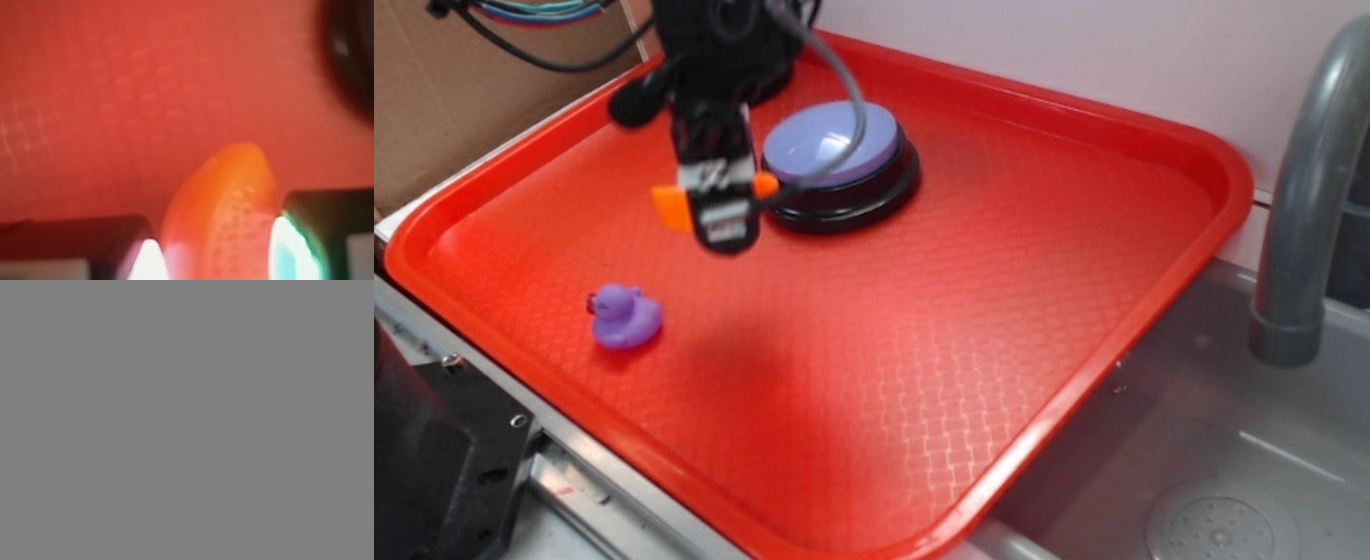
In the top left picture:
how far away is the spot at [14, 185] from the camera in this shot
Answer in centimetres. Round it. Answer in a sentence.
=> Seen from the camera, the spot at [14, 185] lies at a depth of 14 cm.
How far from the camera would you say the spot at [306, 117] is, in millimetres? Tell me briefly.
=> The spot at [306, 117] is at a depth of 124 mm.
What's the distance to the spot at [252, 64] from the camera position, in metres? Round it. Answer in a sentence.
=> Along the camera's viewing axis, the spot at [252, 64] is 0.12 m out.
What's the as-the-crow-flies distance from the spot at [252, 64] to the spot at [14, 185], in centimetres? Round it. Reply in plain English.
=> Straight-line distance, the spot at [252, 64] to the spot at [14, 185]: 11 cm.
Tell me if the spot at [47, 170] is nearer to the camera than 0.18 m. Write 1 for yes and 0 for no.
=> 1
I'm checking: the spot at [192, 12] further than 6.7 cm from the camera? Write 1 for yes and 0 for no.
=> 1
